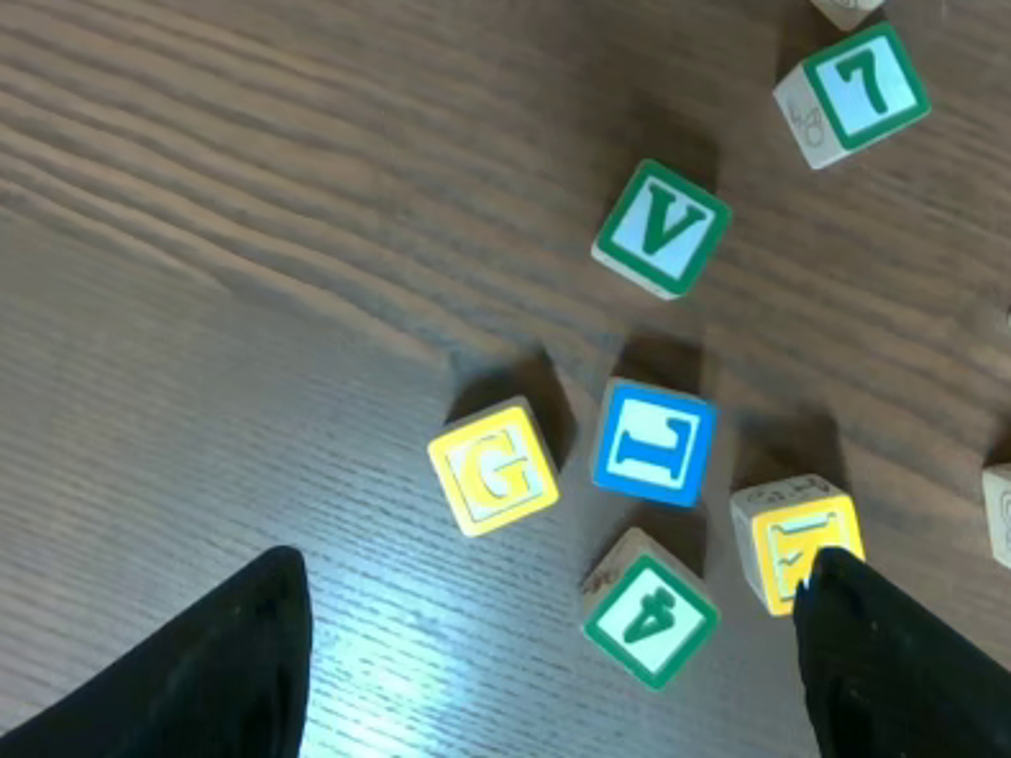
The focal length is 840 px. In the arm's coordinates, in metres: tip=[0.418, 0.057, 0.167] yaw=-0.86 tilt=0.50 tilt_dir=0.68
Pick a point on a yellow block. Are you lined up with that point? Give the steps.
Yellow block: pixel (495, 467)
Spot straight below the gripper: (535, 443)
Gap right in the picture: about -0.010 m
Gap up in the picture: about -0.007 m
Picture right, in the arm's axes = (cos(yaw), sin(yaw)) = (cos(-0.86), sin(-0.86)) = (0.652, -0.758)
Picture up, in the arm's axes = (-sin(yaw), cos(yaw)) = (0.758, 0.652)
Move = gap right * picture right + gap up * picture up = -0.010 * (0.652, -0.758) + (-0.007) * (0.758, 0.652) = (-0.012, 0.003) m
Goal = tip + move = (0.418, 0.057) + (-0.012, 0.003) = (0.406, 0.060) m
Length of the move = sqrt((-0.012)^2 + 0.003^2) = 0.012 m
Lined up (within 0.02 m)? 0.012 < 0.02, so yes
